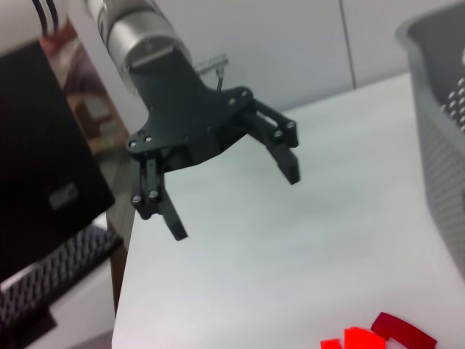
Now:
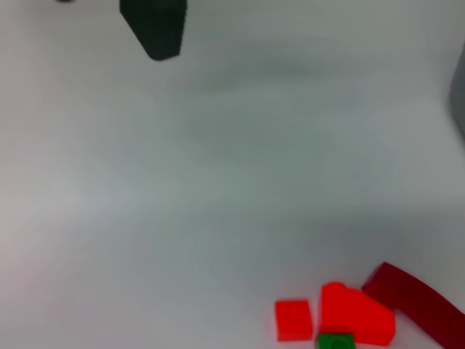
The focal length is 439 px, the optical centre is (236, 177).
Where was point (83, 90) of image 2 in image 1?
[200, 235]
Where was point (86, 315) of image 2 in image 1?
out of view
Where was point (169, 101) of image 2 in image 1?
[250, 232]
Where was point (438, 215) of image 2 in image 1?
[418, 279]
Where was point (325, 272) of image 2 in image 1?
[349, 323]
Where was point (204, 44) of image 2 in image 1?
[267, 191]
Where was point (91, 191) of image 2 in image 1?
[213, 295]
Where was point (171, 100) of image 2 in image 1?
[251, 232]
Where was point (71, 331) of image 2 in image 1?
out of view
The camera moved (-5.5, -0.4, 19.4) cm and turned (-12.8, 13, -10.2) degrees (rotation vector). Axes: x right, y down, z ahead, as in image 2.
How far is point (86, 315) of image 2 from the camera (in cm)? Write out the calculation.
In image 1: out of view, so can't triangulate
Depth by eye: about 21.7 cm
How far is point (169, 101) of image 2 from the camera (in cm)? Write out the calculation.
In image 1: (250, 232)
Lens distortion: small
With the camera's turn undone = (250, 232) rotated by (12.8, -13, 10.2) degrees = (148, 126)
Parallax in y = 126 - 101 = 25 px
Pixels from centre = 126 - 177 = -51 px
Depth = (focal length * move down - pixels from centre * move ahead) / parallax = (439 * (-0.4) - (-51) * 19.4) / 25 = (-175.6 - (-989.4)) / 25 = 813.8 / 25 = 32.6 cm
